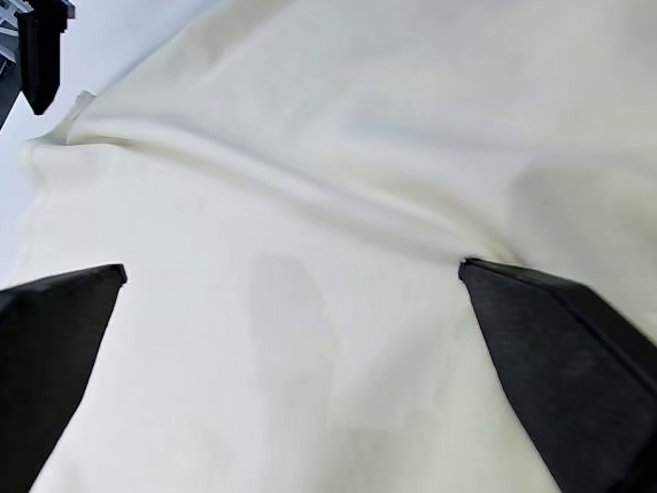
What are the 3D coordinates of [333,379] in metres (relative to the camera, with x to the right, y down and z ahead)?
(0.002, 0.045, 0.116)

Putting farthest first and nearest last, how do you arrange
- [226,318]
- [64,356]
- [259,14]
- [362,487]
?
1. [259,14]
2. [226,318]
3. [362,487]
4. [64,356]

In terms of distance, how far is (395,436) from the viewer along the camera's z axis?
3.95 inches

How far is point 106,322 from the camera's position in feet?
0.295

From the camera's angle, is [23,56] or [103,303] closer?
[103,303]

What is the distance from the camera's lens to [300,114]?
0.171m

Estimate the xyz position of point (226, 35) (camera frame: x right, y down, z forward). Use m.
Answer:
(-0.070, -0.145, 0.247)

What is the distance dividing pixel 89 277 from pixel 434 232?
0.098 meters

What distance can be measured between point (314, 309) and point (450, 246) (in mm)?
55

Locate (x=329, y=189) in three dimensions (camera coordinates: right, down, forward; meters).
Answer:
(0.000, -0.023, 0.142)

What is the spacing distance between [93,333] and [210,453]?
7.4 centimetres

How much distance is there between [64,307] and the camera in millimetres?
73

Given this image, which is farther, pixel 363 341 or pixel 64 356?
pixel 363 341

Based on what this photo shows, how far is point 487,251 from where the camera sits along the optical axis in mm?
102

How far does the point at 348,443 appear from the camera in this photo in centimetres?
10.6

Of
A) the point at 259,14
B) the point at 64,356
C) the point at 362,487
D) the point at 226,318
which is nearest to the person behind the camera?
the point at 64,356

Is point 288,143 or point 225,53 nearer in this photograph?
point 288,143

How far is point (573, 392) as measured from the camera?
60mm

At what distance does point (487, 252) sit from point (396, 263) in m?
0.028

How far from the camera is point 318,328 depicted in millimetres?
127

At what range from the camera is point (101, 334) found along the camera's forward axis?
0.087m

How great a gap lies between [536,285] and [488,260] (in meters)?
0.032

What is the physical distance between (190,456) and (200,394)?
23mm
